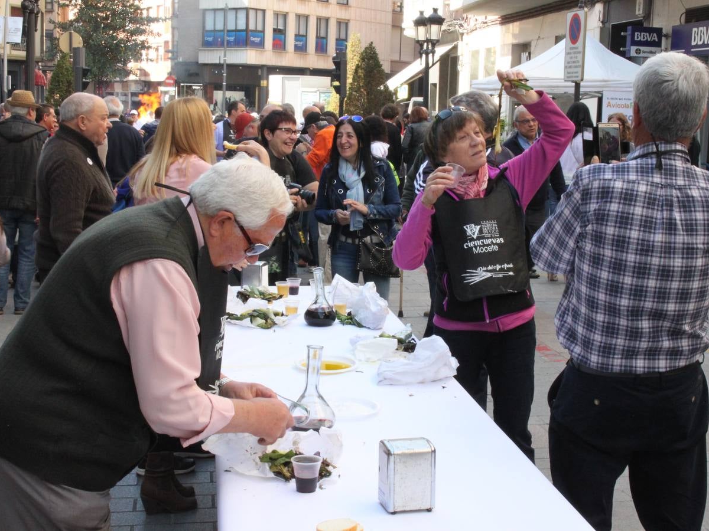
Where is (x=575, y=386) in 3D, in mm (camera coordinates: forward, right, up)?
(2705, 709, -388)

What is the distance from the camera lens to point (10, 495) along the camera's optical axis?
7.36ft

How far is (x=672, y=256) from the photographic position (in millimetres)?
2516

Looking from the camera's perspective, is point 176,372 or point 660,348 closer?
point 176,372

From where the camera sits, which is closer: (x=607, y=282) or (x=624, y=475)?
(x=607, y=282)

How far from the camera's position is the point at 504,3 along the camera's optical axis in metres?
22.1

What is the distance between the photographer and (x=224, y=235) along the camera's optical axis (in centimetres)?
231

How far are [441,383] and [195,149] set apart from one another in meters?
2.22

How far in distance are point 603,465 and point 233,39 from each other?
60187mm

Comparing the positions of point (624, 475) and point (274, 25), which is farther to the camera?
point (274, 25)

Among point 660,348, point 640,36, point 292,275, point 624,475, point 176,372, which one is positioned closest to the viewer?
point 176,372

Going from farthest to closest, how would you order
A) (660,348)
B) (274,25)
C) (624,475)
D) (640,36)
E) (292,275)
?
1. (274,25)
2. (640,36)
3. (292,275)
4. (624,475)
5. (660,348)

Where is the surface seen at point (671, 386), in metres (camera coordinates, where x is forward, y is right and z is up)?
(2.59, 0.98, -0.37)

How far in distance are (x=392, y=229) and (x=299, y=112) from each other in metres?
27.3

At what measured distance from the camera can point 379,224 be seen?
642 centimetres

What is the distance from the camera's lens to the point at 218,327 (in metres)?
2.64

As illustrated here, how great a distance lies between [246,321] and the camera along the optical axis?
4.20 meters

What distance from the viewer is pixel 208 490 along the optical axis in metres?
4.30

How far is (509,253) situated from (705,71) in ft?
3.96

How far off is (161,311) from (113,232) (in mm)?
254

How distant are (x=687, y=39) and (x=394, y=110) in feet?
17.1

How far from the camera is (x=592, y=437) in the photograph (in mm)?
2671

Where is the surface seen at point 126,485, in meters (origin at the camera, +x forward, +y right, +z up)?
(4.36, -1.17, -1.13)
